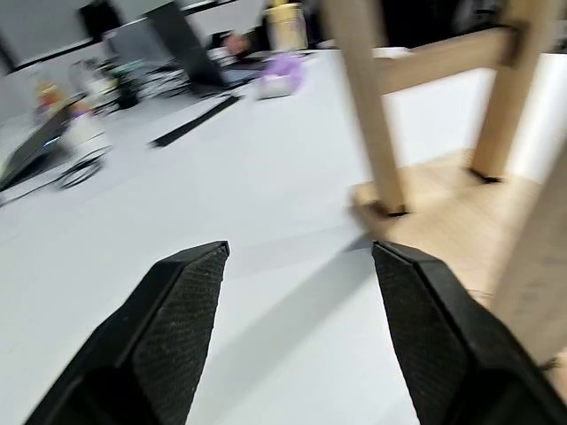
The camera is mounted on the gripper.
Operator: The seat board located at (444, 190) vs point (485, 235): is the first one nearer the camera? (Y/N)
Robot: N
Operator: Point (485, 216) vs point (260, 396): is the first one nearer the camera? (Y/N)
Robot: N
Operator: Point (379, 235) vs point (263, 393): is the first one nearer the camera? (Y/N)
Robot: N
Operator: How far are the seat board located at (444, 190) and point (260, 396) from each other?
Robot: ~245 mm
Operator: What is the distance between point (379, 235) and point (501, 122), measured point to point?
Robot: Around 142 mm, point to point.
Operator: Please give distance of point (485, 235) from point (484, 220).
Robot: The distance is about 20 mm.
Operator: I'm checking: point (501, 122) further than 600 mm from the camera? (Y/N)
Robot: N
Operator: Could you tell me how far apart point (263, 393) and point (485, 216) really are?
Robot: Around 229 mm, point to point.
